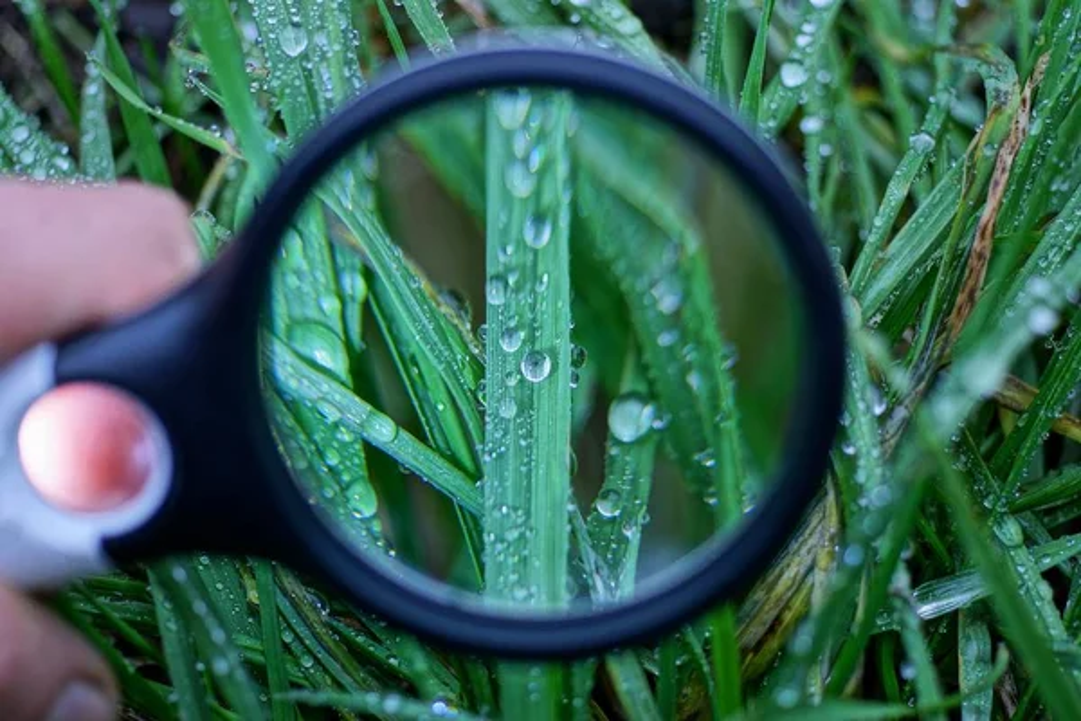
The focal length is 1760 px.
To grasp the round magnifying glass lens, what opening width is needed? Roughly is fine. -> 52 mm.
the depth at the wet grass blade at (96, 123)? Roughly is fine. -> 201 mm.
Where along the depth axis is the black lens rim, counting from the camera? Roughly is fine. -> 145 mm.
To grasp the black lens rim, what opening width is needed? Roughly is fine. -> 49 mm.
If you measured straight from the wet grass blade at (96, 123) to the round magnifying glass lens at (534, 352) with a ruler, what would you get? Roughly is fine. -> 64 mm.
